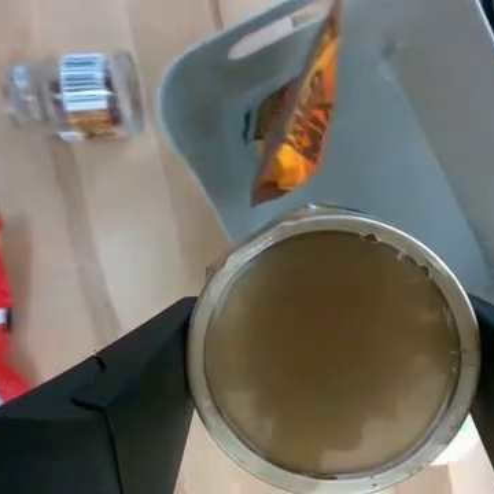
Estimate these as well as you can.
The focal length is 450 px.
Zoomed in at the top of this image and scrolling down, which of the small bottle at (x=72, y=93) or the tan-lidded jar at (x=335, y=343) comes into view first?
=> the small bottle
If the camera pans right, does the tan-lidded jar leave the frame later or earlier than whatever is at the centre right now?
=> later
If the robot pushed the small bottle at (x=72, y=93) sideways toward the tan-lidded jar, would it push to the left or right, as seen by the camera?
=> right
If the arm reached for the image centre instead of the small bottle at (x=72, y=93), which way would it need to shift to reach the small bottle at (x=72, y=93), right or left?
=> left
